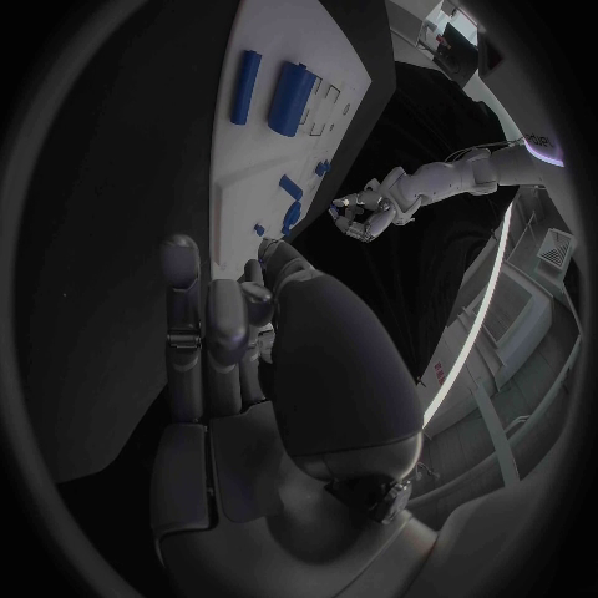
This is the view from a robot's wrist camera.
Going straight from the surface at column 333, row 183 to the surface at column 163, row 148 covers 62.1 centimeters.
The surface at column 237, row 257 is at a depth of 25.9 centimeters.
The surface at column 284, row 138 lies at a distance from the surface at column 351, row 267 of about 76.3 centimeters.
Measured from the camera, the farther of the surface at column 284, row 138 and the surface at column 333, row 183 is the surface at column 333, row 183.
